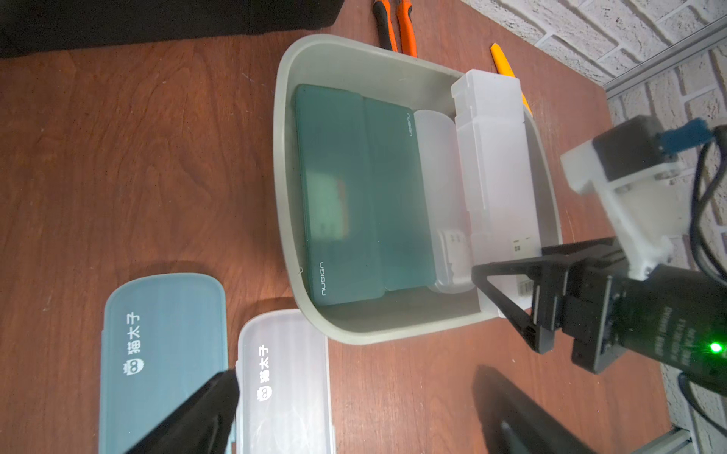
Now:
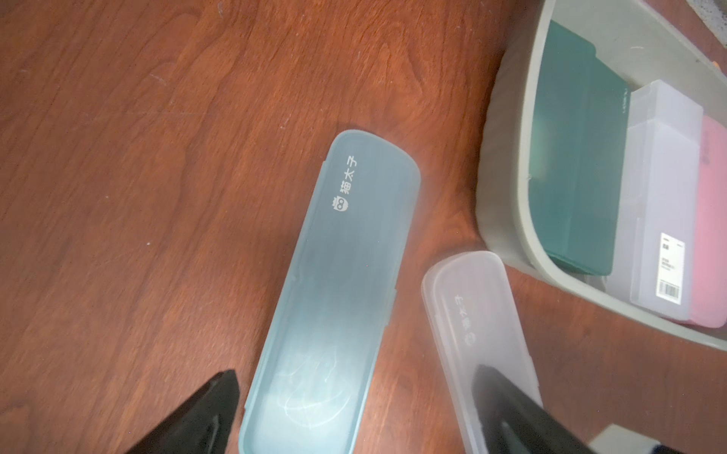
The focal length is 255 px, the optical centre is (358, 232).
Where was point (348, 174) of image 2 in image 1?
[132, 332]
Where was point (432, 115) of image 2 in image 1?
[228, 213]
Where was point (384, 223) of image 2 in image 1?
[196, 352]
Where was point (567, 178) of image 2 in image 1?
[371, 221]
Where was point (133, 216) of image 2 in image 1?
out of view
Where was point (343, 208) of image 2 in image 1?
[138, 368]
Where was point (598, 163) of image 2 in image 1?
[399, 191]
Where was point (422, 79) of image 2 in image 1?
[206, 183]
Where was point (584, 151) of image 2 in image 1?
[382, 188]
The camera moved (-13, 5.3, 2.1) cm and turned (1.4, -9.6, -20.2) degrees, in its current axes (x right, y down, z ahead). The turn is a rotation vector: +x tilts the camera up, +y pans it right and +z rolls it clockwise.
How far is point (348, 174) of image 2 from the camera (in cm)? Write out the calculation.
In image 1: (132, 332)
Lens distortion: small
With the camera's turn undone = (132, 332) rotated by (-1.4, 9.6, 20.2) degrees = (179, 259)
Disparity in x = 179 − 348 = -169 px
Pixels from centre = 179 − 358 = -179 px
Depth = (focal length × move right − pixels from centre × move ahead) / disparity = (255 × (-13) − (-179) × 2.1) / (-169) = (-3315 − (-375.9)) / (-169) = -2939.1 / (-169) = 17.4 cm
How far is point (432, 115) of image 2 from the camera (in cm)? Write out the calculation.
In image 1: (228, 213)
Lens distortion: small
With the camera's turn undone = (228, 213) rotated by (-1.4, 9.6, 20.2) degrees = (290, 186)
Disparity in x = 290 − 432 = -142 px
Pixels from centre = 290 − 358 = -68 px
Depth = (focal length × move right − pixels from centre × move ahead) / disparity = (255 × (-13) − (-68) × 2.1) / (-142) = (-3315 − (-142.8)) / (-142) = -3172.2 / (-142) = 22.3 cm
